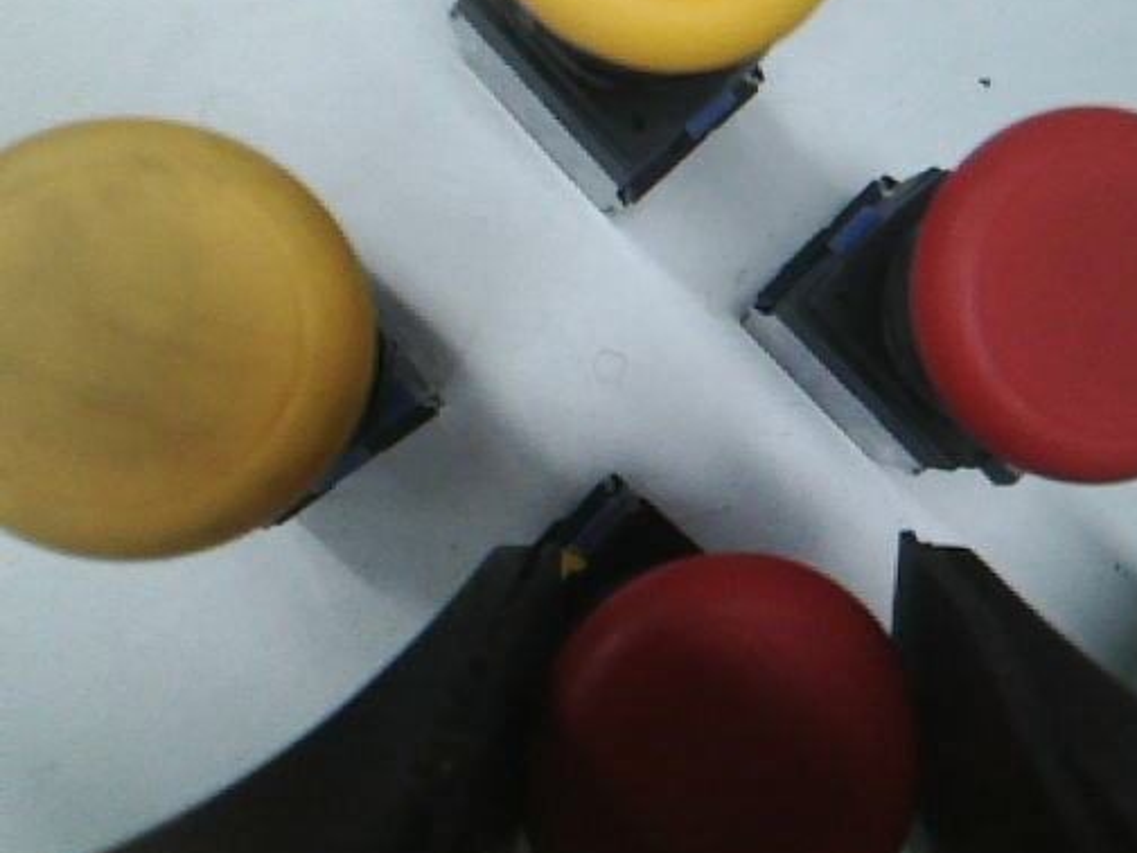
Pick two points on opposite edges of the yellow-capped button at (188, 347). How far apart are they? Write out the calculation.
True span ≈ 3.6 cm
Edge pixels: (188, 127), (188, 549)
Apparent span = 549 - 127 = 422 px
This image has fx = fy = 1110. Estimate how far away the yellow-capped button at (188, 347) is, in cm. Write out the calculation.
Distance from the camera = focal length · true span / apparent span = 1110 · 3.6 / 422 = 9.5 cm
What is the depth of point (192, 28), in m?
0.166
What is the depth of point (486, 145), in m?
0.174
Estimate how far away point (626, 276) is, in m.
0.178
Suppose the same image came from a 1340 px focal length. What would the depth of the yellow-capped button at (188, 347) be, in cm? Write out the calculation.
Distance from the camera = focal length · true span / apparent span = 1340 · 3.6 / 422 = 11.4 cm
